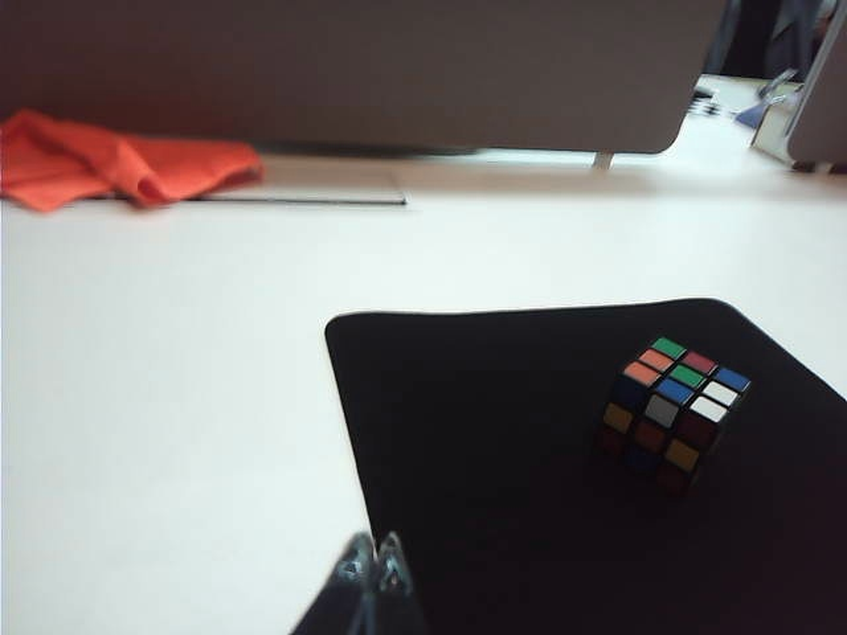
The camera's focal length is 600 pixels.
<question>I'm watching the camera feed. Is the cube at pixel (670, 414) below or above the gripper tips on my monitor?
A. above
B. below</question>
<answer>A</answer>
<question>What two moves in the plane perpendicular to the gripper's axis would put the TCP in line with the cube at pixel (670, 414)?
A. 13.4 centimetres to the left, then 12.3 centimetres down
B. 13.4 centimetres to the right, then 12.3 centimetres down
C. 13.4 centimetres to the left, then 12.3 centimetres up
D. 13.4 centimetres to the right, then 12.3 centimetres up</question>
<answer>B</answer>
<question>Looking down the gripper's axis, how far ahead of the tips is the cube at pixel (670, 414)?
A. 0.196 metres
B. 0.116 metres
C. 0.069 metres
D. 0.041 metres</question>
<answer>A</answer>
